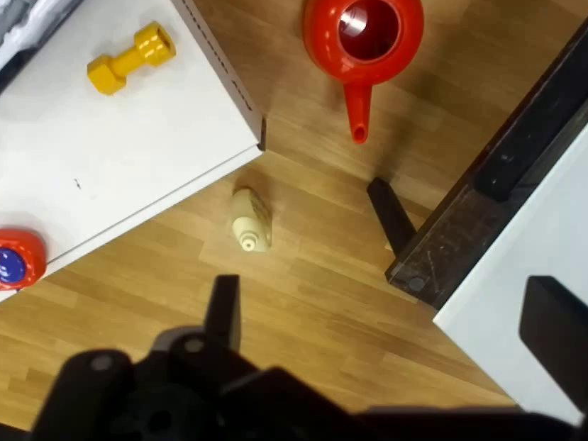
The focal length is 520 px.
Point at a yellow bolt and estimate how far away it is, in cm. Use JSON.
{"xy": [152, 49], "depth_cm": 39.5}
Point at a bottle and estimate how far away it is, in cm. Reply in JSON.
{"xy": [250, 211], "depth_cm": 53.3}
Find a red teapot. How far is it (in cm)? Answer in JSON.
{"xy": [363, 18], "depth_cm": 45.2}
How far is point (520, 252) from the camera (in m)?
0.39
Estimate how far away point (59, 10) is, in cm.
36.6
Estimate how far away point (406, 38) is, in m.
0.44
